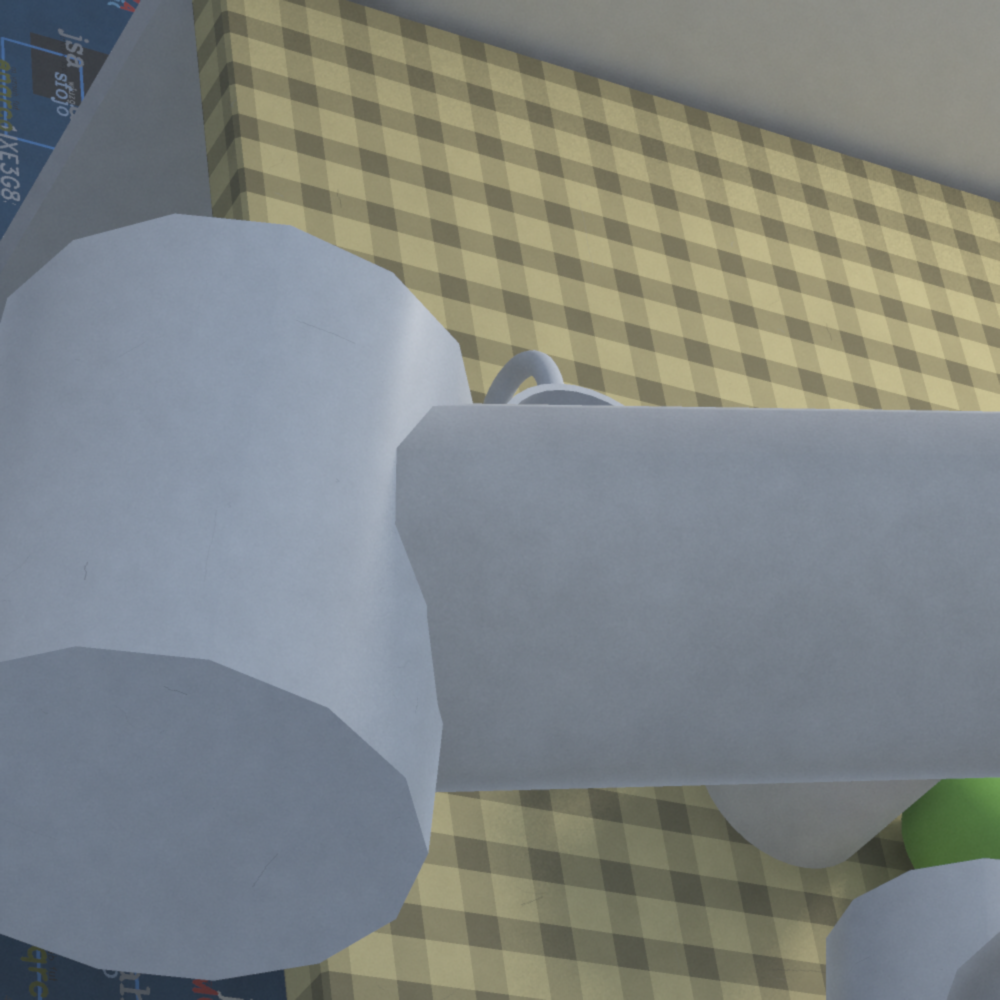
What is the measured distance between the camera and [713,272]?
4.243 ft

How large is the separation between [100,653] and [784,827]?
2.137 ft

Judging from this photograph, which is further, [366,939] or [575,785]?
[366,939]

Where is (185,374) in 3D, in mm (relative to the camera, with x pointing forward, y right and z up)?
(505, -56, 22)

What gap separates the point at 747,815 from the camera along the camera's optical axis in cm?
108.8

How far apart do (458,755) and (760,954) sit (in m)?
0.563

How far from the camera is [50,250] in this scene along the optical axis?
1.395m

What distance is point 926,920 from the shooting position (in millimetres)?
800

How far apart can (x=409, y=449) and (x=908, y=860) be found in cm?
65.8

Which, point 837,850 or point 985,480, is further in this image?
point 837,850

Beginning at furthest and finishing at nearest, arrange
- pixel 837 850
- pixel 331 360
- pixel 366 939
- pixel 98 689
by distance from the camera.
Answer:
pixel 837 850 → pixel 366 939 → pixel 331 360 → pixel 98 689

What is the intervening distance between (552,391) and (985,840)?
0.784 feet

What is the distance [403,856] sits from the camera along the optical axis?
49.8 centimetres

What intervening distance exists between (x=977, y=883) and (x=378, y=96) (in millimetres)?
561

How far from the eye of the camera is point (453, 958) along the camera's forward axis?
3.247ft

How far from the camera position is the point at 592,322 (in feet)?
4.034

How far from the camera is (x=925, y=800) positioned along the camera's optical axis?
1102 millimetres

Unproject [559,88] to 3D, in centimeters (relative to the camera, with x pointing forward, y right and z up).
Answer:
(131.7, 2.8, 19.1)

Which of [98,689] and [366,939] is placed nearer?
[98,689]

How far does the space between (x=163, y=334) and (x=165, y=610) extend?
65mm

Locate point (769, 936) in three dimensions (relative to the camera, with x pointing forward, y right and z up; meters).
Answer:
(1.070, 0.101, -0.164)

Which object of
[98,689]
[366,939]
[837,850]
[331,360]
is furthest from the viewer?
[837,850]

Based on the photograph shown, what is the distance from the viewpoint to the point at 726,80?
1.361 m
